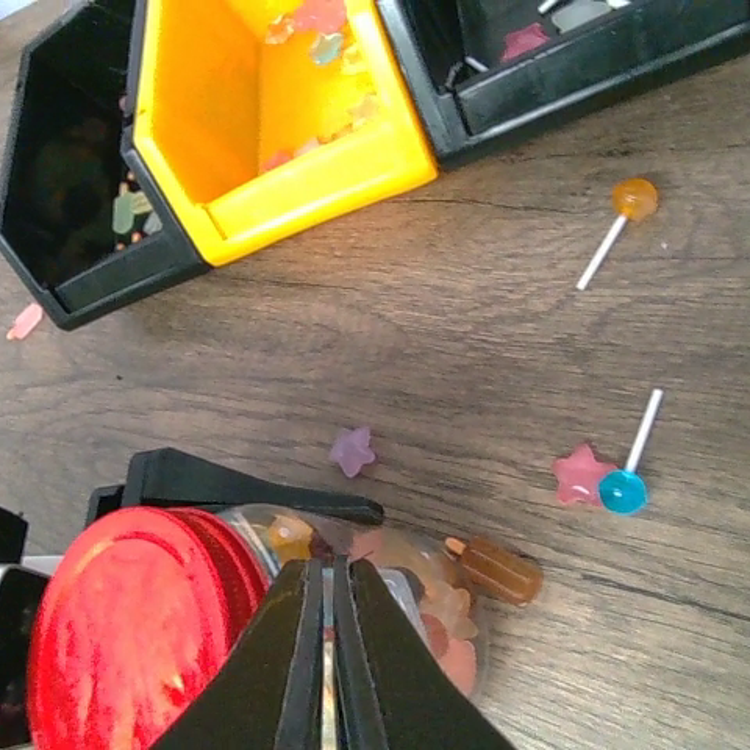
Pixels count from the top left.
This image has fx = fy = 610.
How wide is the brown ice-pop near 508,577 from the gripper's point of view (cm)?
1.5 centimeters.
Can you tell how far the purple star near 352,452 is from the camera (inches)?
10.1 inches.
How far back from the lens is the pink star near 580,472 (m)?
0.206 meters.
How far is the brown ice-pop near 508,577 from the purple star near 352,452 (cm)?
8.0 centimeters.
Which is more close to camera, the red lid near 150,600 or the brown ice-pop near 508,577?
The red lid.
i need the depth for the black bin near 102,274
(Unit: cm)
32.9 centimeters.
